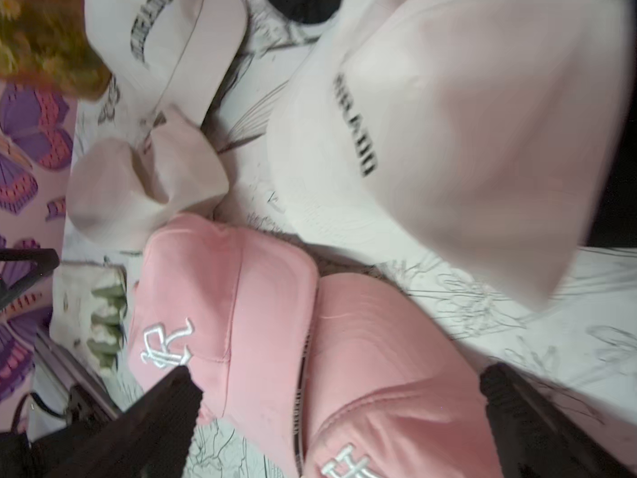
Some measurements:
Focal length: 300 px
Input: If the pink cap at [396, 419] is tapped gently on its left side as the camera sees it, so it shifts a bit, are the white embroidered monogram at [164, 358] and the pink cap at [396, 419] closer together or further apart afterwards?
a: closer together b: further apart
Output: b
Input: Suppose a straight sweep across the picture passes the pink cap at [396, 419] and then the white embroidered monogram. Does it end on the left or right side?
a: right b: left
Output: b
